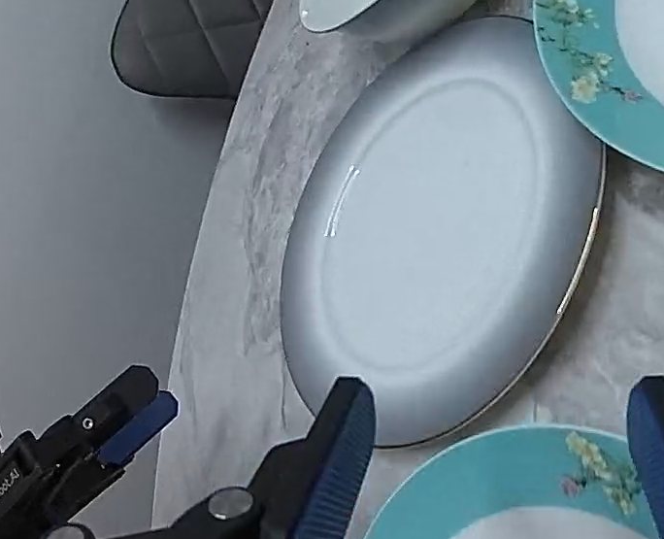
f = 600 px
The 3D distance between the spot at <388, 416> and the spot at <40, 431> comes to 77.2 centimeters.
Of the two, the spot at <192, 291> and the spot at <388, 416>, the one nearest the camera is the spot at <388, 416>.
Ranking the spot at <427, 9> and the spot at <40, 431> by depth, the farther comes out as the spot at <40, 431>.
Of the two, the spot at <246, 210> and the spot at <604, 104>, the one nearest the camera is the spot at <604, 104>.
A string stretched from the spot at <192, 291> to the spot at <549, 100> would measure 36.4 centimeters.
The estimated distance from the spot at <246, 210> to the spot at <427, 9> is 23.1 centimeters.
